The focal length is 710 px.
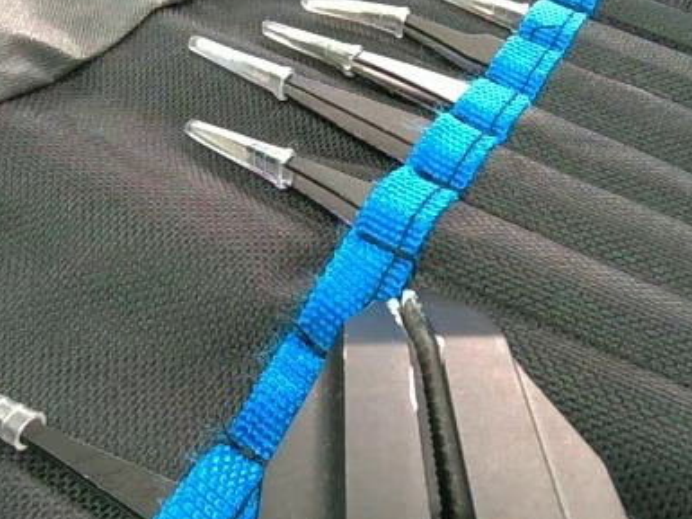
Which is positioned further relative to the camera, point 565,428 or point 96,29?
point 96,29

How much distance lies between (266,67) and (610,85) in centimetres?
6.9

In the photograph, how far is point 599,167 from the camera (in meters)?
0.127

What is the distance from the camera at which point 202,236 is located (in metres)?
0.111

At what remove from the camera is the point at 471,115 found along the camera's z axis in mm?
131

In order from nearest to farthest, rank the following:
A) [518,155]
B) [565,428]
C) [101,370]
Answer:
[565,428] < [101,370] < [518,155]

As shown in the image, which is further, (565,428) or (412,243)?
(412,243)

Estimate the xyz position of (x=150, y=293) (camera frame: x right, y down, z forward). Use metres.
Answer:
(-0.030, 0.005, 0.106)

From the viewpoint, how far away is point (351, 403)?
70 mm

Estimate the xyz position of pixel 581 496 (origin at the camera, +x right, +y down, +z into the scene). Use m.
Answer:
(0.021, 0.021, 0.061)

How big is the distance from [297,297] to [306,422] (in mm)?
36

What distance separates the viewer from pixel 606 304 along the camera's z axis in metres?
0.103

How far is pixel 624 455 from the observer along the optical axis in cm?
8.7

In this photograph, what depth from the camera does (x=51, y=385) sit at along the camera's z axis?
0.096m

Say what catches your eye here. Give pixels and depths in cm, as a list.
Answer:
- slim black tweezer [328, 194]: 11.8 cm

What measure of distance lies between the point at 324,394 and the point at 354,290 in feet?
0.103

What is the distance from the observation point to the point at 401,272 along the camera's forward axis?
108 mm

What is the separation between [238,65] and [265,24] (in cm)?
1.8
